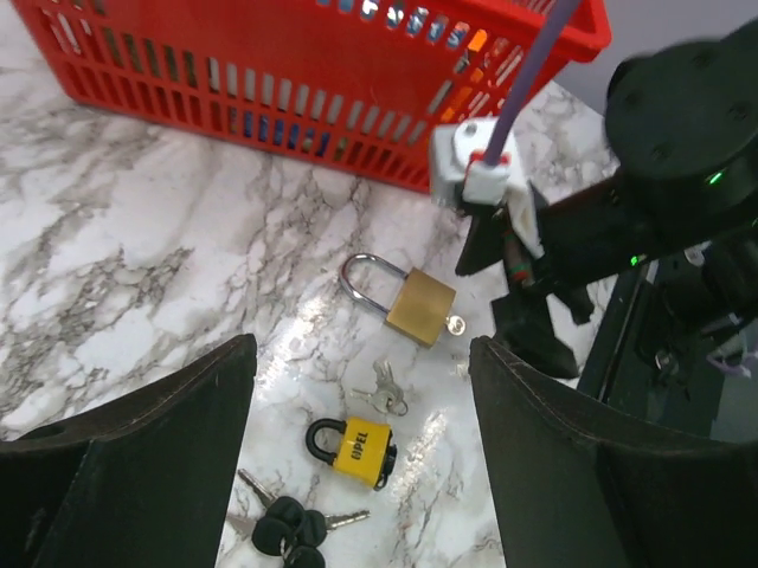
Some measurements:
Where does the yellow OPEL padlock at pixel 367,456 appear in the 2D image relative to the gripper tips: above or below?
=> In the 2D image, the yellow OPEL padlock at pixel 367,456 is below the gripper tips.
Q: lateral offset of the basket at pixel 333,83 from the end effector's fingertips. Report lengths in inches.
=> That's 1.3in left.
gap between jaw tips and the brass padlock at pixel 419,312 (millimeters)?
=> 289mm away.
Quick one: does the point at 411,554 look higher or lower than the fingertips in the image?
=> The point at 411,554 is lower in the image.
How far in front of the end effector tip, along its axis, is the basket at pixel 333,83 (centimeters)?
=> Approx. 29.1cm.
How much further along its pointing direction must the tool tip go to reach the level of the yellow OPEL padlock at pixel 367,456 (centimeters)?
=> Looks like 4.8cm.
